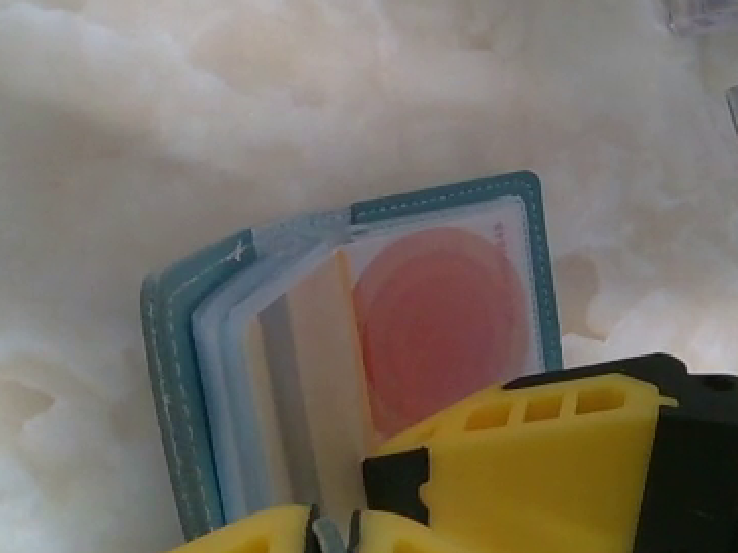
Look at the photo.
1. I'd like the distance from the camera to point x=142, y=118. I need it in cm.
It's 16.3 cm away.
2. I need to know if point x=402, y=35 is closer than 9 cm to the camera.
no
3. between point x=609, y=266 and point x=453, y=211 which is further from camera
Point x=609, y=266 is deeper.
4. Quick one: depth of point x=595, y=543, in cm?
Looks like 16.0 cm.
